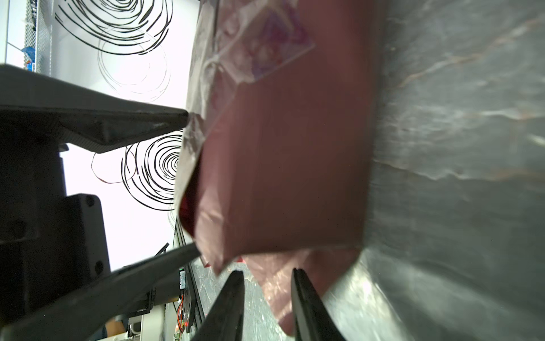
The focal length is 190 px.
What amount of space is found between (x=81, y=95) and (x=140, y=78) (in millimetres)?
653

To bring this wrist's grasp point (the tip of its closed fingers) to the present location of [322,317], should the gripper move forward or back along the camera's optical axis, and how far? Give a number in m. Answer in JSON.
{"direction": "back", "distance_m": 0.032}

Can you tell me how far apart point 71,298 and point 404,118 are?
16.0cm

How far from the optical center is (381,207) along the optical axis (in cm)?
9.4

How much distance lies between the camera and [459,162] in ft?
0.236

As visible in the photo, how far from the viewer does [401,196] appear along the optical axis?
0.088m

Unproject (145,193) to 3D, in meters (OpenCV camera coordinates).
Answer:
(-0.425, 0.077, 0.664)

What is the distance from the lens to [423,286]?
78 mm

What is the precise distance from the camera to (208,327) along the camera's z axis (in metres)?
0.061

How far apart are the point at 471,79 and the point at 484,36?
14 millimetres

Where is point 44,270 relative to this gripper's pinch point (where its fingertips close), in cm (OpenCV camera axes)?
(-11.5, -0.2, 0.3)

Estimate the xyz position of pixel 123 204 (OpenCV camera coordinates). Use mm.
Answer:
(-484, 109, 638)

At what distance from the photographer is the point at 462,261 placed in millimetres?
69

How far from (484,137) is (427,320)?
6.8 cm

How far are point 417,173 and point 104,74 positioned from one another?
783 mm

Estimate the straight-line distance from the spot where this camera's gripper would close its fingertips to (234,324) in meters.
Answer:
0.026

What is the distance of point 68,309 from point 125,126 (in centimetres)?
9.3

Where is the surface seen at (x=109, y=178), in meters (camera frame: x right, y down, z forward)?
(-0.504, 0.026, 0.611)

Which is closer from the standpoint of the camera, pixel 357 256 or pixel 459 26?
pixel 459 26

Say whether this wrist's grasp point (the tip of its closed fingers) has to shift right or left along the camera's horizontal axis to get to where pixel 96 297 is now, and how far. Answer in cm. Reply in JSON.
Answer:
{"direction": "left", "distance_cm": 7.1}

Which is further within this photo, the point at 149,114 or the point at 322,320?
the point at 149,114

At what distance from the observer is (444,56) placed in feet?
0.257

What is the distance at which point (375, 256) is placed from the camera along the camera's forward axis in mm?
95

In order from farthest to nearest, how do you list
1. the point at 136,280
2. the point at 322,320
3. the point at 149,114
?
the point at 149,114 → the point at 136,280 → the point at 322,320

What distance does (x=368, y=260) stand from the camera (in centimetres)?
9.7

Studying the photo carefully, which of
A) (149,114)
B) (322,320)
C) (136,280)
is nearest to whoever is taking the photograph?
(322,320)

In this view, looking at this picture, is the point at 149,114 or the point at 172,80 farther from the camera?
the point at 172,80
